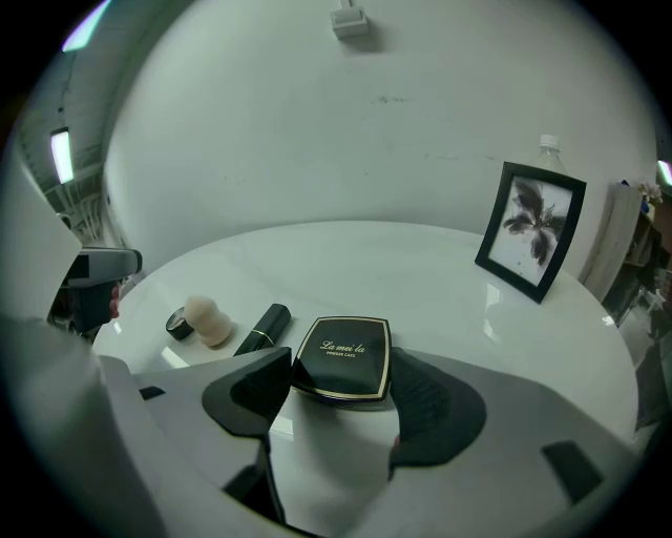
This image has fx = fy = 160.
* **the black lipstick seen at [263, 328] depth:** 13cm
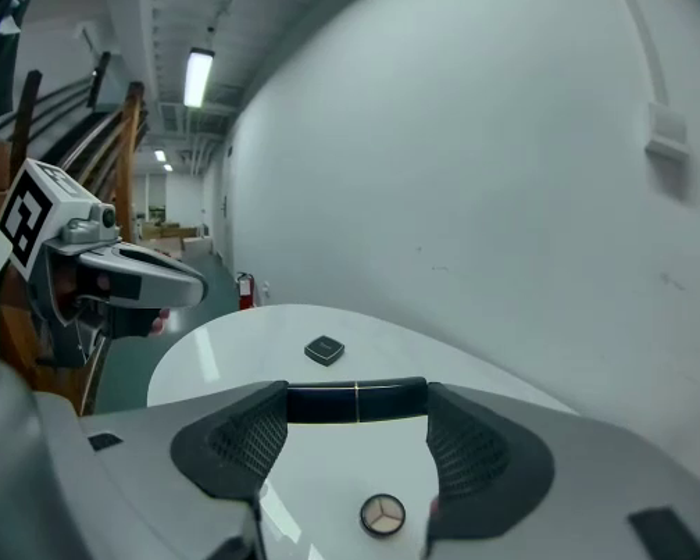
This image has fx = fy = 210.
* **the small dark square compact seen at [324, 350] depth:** 42cm
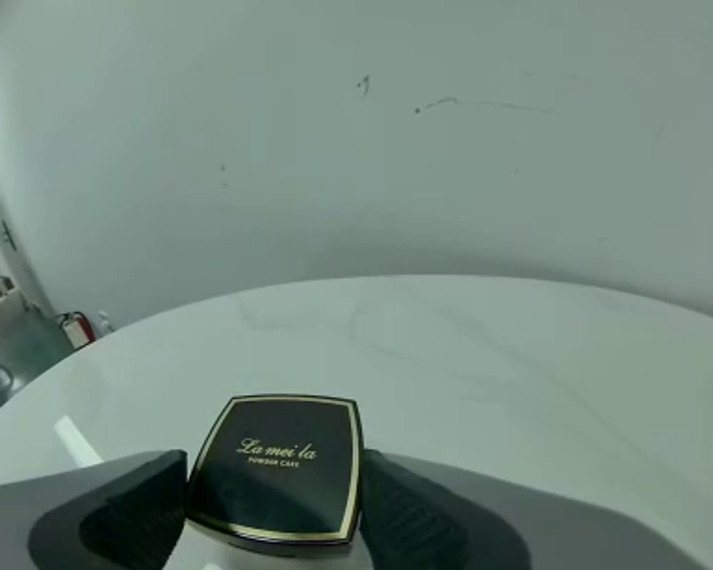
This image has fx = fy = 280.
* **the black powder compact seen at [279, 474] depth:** 8cm
